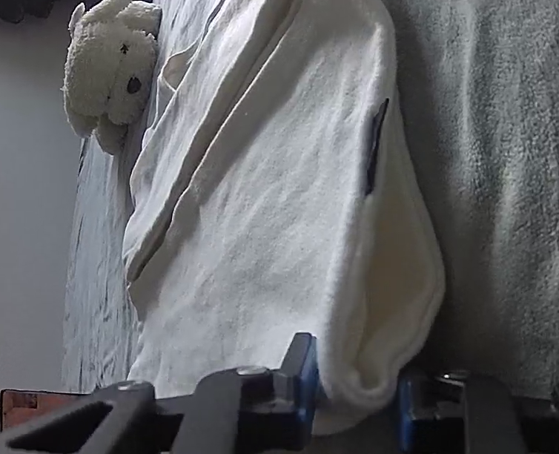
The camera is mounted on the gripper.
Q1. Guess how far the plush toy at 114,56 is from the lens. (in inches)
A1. 23.5

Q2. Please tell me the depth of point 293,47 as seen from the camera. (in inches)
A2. 8.0

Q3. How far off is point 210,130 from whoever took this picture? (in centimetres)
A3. 28.1

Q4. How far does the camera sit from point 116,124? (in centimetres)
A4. 70.5

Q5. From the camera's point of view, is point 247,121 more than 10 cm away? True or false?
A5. True.

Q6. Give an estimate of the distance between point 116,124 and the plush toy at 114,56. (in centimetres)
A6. 12.6

